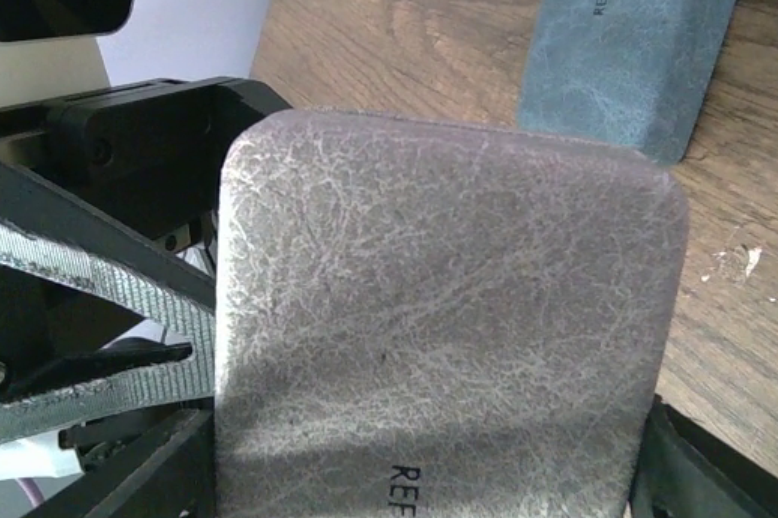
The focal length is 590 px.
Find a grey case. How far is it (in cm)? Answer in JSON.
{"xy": [443, 296], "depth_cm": 8.2}
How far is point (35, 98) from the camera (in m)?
0.161
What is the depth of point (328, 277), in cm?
8.2
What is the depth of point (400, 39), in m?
0.383
